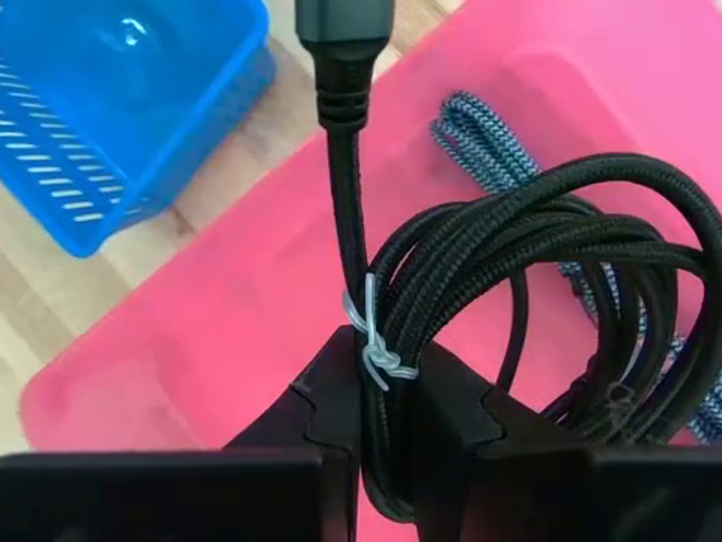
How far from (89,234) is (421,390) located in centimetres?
15.8

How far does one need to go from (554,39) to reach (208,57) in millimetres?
145

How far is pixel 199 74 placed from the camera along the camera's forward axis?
8.51 inches

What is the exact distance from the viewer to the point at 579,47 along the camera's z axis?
189 millimetres

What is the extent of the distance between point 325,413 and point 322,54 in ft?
0.171

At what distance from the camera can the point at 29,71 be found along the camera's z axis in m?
0.230

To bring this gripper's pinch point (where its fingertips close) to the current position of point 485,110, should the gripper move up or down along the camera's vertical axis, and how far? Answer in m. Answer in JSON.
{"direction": "up", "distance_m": 0.076}

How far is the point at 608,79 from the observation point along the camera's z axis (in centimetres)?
18.8

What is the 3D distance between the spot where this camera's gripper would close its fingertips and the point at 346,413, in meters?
0.042

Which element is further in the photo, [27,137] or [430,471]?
[27,137]

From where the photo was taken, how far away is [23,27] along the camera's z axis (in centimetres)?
22.8

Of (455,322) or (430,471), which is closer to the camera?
(430,471)

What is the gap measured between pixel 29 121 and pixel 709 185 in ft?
0.927

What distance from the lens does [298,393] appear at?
0.074 m

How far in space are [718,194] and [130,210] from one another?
218 millimetres

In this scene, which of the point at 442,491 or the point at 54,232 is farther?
the point at 54,232

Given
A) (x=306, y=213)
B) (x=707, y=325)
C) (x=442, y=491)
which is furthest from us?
(x=306, y=213)

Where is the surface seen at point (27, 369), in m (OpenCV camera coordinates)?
(-0.181, 0.053, 0.256)

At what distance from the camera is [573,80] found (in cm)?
19.1

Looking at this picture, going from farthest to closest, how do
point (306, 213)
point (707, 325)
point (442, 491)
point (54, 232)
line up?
point (306, 213) → point (54, 232) → point (707, 325) → point (442, 491)

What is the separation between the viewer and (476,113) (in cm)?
18.0

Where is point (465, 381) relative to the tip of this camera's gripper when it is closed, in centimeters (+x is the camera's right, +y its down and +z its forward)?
(1.1, 0.0, -3.1)

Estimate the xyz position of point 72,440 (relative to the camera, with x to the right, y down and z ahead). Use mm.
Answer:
(-112, 66, 184)

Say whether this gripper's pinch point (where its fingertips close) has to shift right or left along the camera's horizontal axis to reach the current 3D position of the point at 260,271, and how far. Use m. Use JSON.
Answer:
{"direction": "left", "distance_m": 0.052}

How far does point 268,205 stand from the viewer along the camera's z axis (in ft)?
0.715

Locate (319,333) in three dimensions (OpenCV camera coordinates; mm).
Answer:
(-19, 28, 222)
